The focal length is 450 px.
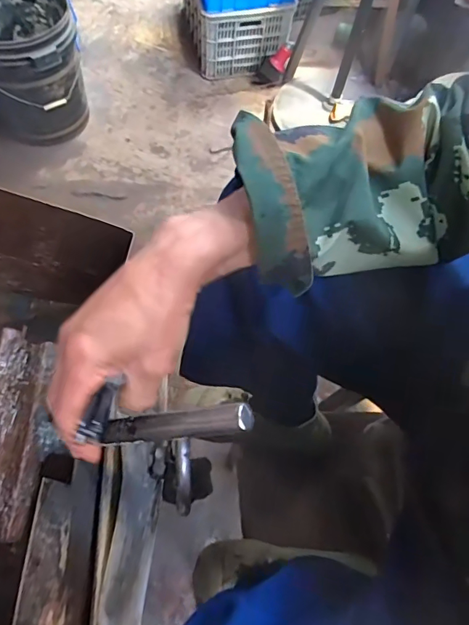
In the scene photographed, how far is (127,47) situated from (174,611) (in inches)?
82.90

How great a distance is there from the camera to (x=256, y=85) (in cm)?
187.3

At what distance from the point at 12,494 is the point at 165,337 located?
179 mm

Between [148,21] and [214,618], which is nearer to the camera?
[214,618]

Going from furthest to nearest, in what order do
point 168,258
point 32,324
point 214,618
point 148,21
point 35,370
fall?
point 148,21
point 32,324
point 35,370
point 214,618
point 168,258

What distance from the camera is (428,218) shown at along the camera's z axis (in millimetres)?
318

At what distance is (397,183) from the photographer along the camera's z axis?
12.12 inches

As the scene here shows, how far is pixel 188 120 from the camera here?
1741mm

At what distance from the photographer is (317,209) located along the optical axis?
0.957ft

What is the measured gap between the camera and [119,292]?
281 millimetres

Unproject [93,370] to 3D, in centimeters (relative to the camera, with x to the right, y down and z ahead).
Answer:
(-8.8, 3.5, 28.2)

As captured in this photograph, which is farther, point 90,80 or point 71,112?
point 90,80

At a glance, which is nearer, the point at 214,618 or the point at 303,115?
the point at 214,618

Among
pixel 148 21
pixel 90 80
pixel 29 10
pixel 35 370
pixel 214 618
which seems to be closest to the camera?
pixel 214 618

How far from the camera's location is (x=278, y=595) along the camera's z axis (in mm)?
339

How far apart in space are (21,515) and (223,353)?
1.053ft

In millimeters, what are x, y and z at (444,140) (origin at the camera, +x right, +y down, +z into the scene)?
(137, -114, 295)

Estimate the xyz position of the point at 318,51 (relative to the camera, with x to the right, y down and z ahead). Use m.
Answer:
(0.380, -1.188, 1.955)

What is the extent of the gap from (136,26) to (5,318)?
79.78 inches

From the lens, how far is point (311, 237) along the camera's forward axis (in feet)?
0.978

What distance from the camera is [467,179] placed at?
0.291 m

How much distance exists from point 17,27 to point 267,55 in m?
0.995

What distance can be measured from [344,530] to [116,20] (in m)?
2.335
